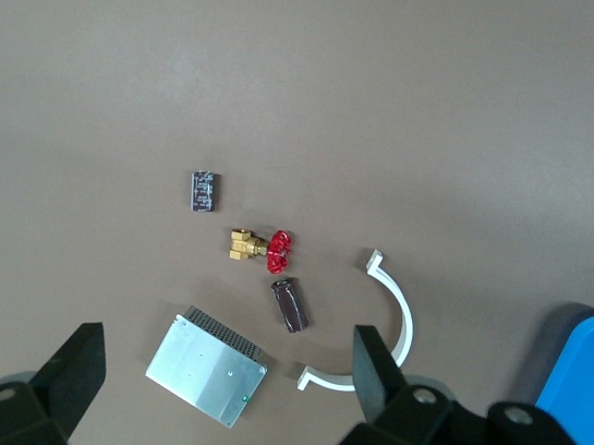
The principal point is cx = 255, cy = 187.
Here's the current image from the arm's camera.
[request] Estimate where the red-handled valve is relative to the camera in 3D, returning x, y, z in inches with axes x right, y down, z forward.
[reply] 1.1, 2.7, 19.4
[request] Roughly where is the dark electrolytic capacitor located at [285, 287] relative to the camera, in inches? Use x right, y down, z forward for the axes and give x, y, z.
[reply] 1.4, 4.8, 20.3
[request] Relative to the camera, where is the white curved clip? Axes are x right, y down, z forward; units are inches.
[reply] 4.0, 9.5, 20.5
